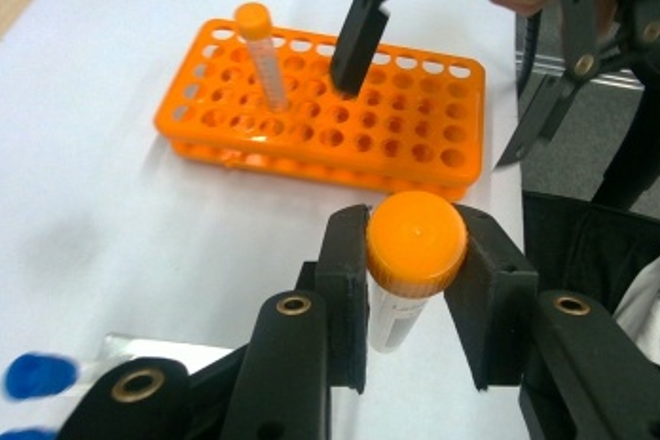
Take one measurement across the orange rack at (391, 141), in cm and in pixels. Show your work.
Physical size ≈ 23.9 cm
Edge pixels: (172, 85), (481, 131)
Size in the image = √((481 − 172)² + (131 − 85)²) = 312 px
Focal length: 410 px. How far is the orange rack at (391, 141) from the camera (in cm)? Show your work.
Distance = focal length × physical size / size in the image = 410 × 23.9 / 312 = 31.4 cm
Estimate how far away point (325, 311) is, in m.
0.07
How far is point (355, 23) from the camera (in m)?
0.18
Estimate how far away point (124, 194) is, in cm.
32.4
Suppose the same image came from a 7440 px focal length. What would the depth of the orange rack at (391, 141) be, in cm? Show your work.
Distance = focal length × physical size / size in the image = 7440 × 23.9 / 312 = 569.9 cm
